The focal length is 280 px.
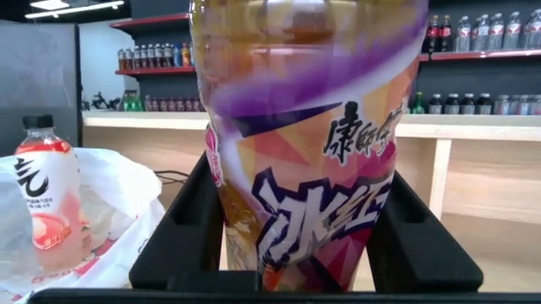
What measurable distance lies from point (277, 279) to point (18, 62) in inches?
30.88

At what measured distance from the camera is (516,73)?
1.49 m

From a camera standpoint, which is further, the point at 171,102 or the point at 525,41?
the point at 171,102

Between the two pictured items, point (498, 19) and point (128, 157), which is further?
point (498, 19)

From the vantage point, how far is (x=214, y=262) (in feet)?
0.28

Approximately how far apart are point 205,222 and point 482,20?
186.8 cm

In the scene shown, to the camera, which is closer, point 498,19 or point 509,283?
point 509,283

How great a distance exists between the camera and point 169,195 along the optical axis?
61.1cm

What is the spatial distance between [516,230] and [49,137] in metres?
0.70

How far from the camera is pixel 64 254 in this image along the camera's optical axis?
0.38 metres

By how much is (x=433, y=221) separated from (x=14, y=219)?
0.56 m

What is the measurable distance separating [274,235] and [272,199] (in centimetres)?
1.3

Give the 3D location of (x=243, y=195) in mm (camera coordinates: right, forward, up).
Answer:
(-7, 74, -12)

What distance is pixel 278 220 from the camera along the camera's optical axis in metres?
0.07

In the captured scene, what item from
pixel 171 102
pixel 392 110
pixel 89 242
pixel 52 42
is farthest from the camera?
pixel 171 102

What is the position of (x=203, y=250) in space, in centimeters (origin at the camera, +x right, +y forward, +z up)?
(-1.7, 7.2, -2.6)

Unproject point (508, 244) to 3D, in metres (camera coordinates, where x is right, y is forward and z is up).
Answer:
(0.351, 0.404, -0.137)

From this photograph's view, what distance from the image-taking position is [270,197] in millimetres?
71

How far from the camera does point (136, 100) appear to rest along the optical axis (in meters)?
2.11

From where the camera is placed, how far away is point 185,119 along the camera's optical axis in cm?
53.5

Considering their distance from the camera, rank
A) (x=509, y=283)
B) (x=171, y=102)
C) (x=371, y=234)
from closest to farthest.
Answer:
(x=371, y=234) < (x=509, y=283) < (x=171, y=102)

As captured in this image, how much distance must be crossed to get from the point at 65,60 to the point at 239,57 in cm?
71.2

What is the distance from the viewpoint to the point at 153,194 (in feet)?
1.26
